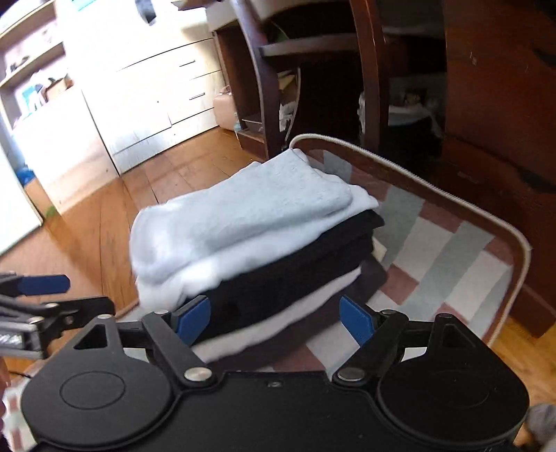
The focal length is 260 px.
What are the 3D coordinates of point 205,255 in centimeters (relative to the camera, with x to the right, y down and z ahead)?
(-8.3, 1.6, 32.6)

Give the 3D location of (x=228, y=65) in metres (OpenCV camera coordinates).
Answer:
(-0.190, -0.793, 0.967)

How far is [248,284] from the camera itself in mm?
340

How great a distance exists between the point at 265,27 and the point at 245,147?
63.6 centimetres

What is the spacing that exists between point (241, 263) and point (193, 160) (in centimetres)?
100.9

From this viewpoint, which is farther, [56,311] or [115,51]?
[115,51]

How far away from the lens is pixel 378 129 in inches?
13.59

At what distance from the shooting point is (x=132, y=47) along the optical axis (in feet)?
3.165

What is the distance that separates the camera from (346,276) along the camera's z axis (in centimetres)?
41.1

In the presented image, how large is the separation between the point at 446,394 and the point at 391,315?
0.046 meters

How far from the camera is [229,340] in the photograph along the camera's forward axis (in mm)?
356

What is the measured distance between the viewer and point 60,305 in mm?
132

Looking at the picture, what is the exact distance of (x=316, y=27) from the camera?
1.620ft

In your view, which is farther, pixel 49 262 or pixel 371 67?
pixel 49 262

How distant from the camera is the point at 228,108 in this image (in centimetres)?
127.0

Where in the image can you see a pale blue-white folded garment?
[250, 205]

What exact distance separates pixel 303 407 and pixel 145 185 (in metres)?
1.258

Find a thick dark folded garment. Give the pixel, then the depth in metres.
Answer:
[295,274], 0.360 metres

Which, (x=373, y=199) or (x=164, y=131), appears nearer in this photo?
(x=373, y=199)
